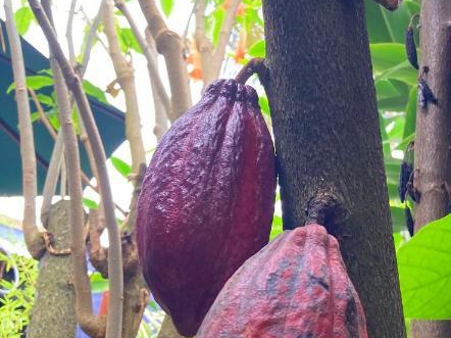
Estimate depth: the purple cacao pod @ 206,200. [inches] No need to be exact. Answer in a sentence. -> The purple cacao pod @ 206,200 is at a depth of 31 in.
Report the point-to-point distance between the purple cacao pod @ 206,200 and the slender tree trunk @ 440,151. [inches] No need to be exact. Answer in a sentence. -> The vector from the purple cacao pod @ 206,200 to the slender tree trunk @ 440,151 has a length of 9 in.
How far does the camera sit from the slender tree trunk @ 440,151, in inches? No need to be exact. Answer in a sentence. -> The slender tree trunk @ 440,151 appears at a camera distance of 37 in.
Does point 257,274 lie beyond 37 in of the camera? -> no
